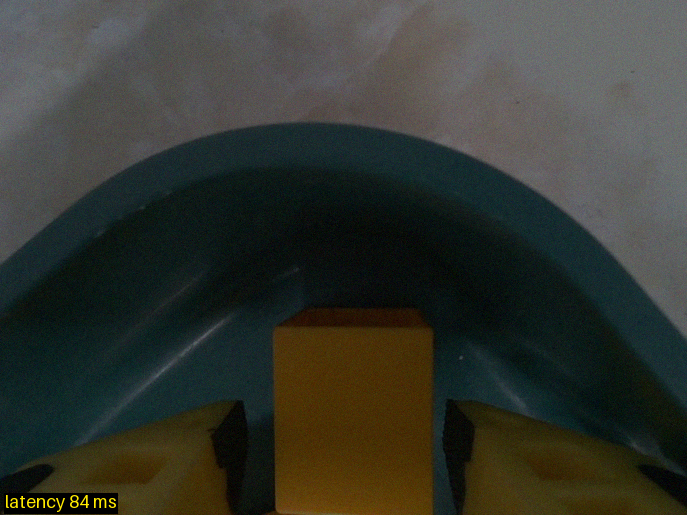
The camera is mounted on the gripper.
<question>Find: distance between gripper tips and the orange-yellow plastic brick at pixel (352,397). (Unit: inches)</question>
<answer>0.5 in, roughly.</answer>
